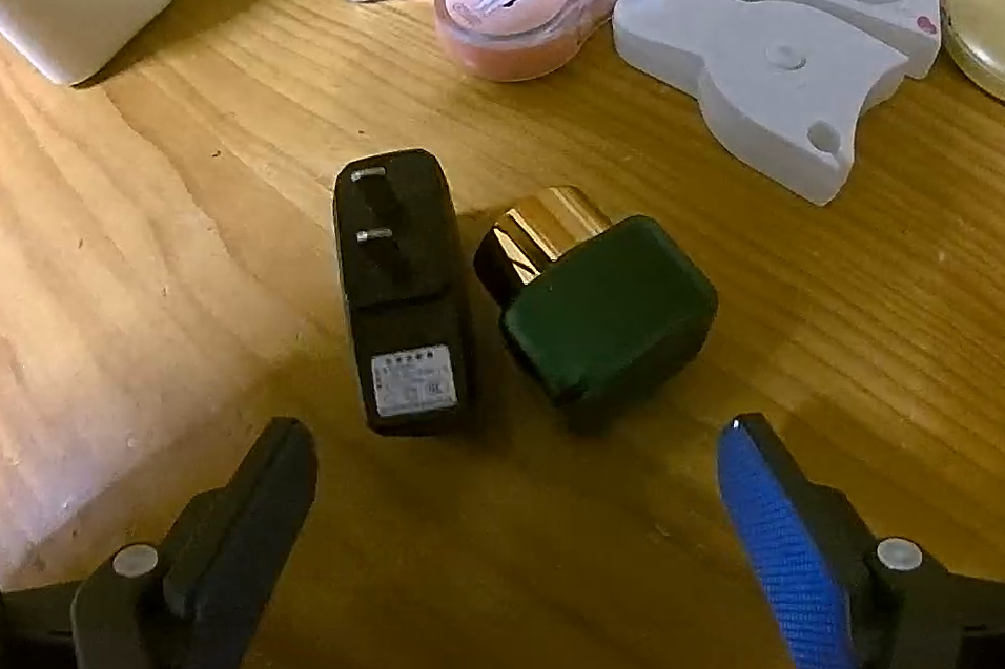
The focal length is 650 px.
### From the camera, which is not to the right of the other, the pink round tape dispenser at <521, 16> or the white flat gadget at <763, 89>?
the pink round tape dispenser

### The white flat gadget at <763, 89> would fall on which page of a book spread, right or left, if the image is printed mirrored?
left

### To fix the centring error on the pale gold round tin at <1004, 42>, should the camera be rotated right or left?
right

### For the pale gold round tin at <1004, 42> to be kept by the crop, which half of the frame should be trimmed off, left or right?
left

